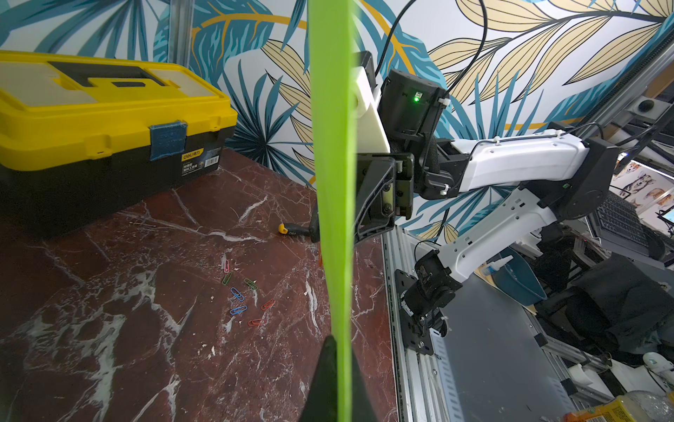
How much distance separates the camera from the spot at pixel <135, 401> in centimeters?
That's 27 centimetres.
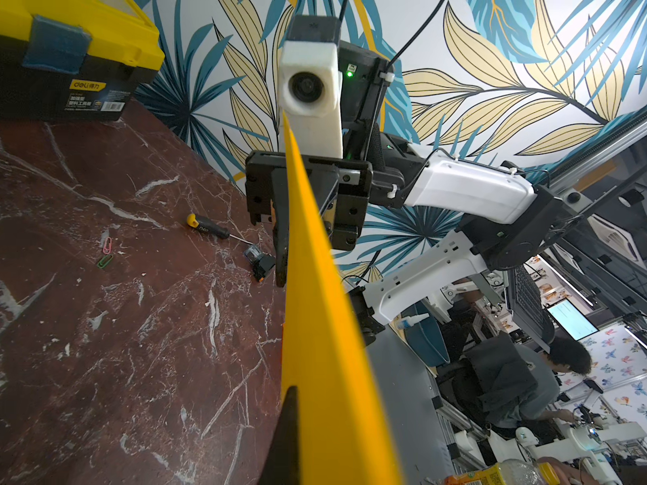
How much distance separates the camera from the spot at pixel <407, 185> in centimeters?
That's 31 centimetres.
